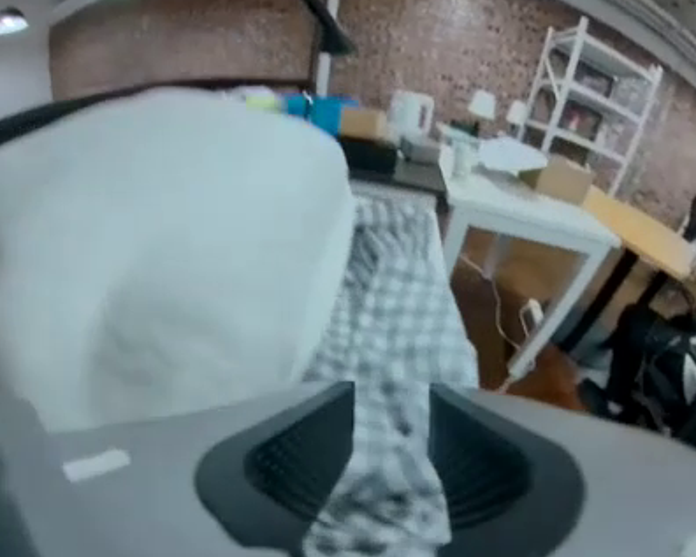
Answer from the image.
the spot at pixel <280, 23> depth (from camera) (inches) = 82.4
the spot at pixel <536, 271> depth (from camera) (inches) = 68.0
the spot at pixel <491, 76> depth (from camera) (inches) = 76.8
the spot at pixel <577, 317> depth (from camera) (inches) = 53.4
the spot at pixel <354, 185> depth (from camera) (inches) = 29.9
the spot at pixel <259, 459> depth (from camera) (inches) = 2.7
